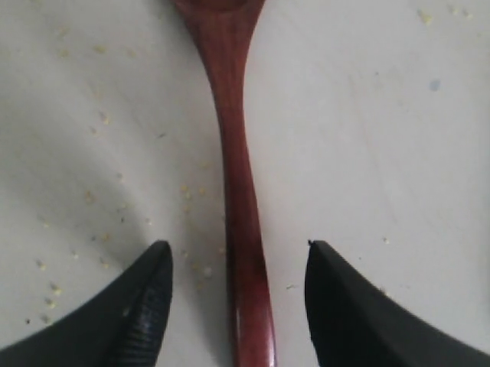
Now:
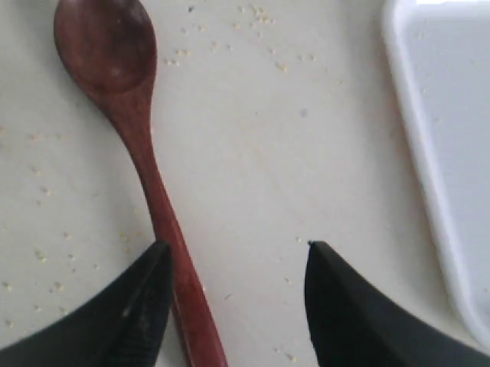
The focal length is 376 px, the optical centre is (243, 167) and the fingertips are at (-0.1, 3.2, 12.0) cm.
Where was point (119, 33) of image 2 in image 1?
out of view
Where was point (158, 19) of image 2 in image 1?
out of view
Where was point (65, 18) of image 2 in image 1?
out of view
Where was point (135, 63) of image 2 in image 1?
out of view
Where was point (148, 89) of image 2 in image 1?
[253, 16]
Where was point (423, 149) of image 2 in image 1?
out of view
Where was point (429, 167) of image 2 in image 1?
out of view
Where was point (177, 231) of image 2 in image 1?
[252, 203]
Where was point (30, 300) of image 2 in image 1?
[67, 245]
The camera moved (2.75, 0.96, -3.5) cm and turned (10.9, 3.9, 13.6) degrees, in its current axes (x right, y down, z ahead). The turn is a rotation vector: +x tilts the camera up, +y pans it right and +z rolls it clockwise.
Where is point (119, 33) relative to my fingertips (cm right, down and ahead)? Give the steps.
Match in image 1: out of view, so can't triangulate
Depth ≈ 16.3 cm
Right of the camera = (x - centre x) · depth / focal length = (119 - 243) · 16.3 / 376 = -5.4 cm
Down from the camera = (y - centre y) · depth / focal length = (33 - 167) · 16.3 / 376 = -5.8 cm
From the fingertips = (right, down, depth) - fingertips = (-5.4, -5.8, 16.3) - (-0.1, 3.2, 12.0) = (-5.3, -9.0, 4.3) cm
Between the fingers? no
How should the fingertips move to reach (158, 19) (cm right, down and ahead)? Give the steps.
Match in image 1: out of view, so can't triangulate
Depth ≈ 18.6 cm
Right of the camera ≈ -4.1 cm
Down from the camera ≈ -7.2 cm
From the fingertips = (right, down, depth) - fingertips = (-4.1, -7.2, 18.6) - (-0.1, 3.2, 12.0) = (-4.0, -10.4, 6.6) cm
Between the fingers? no
